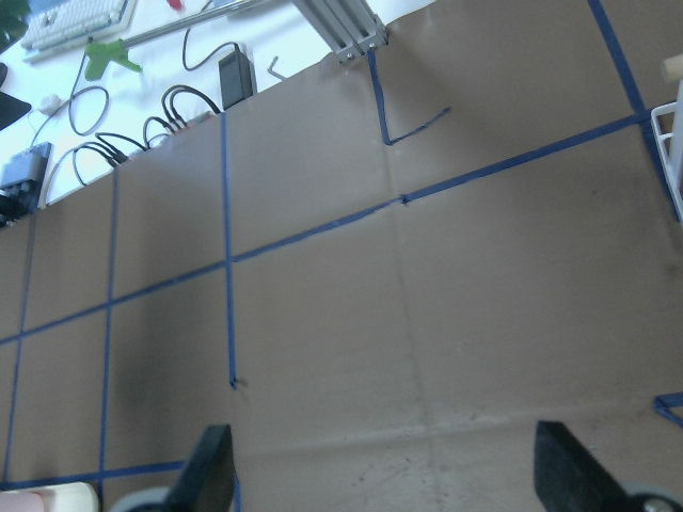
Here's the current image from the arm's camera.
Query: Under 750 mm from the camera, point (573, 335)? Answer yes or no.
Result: yes
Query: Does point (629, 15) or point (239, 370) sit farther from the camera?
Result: point (239, 370)
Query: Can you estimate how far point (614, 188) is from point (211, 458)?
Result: approx. 430 mm
